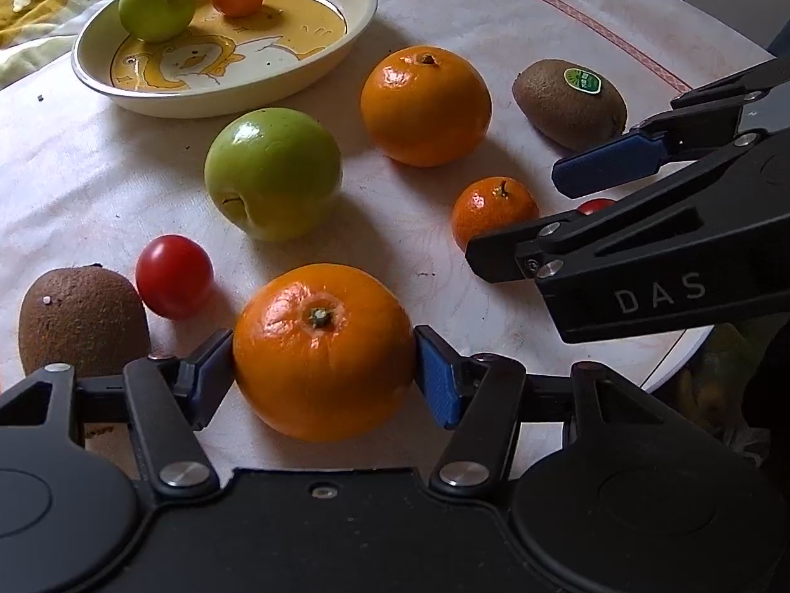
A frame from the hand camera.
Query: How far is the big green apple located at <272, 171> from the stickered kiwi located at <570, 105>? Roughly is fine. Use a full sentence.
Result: Between the big green apple located at <272, 171> and the stickered kiwi located at <570, 105>, the distance is 0.15 m.
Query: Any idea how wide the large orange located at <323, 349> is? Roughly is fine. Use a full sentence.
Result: The real width of the large orange located at <323, 349> is roughly 0.05 m.
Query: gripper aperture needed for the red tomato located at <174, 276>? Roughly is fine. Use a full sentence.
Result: Edge to edge, the red tomato located at <174, 276> spans 0.03 m.
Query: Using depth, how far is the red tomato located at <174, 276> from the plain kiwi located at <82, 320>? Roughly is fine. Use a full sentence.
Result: A string stretched from the red tomato located at <174, 276> to the plain kiwi located at <82, 320> would measure 0.04 m.
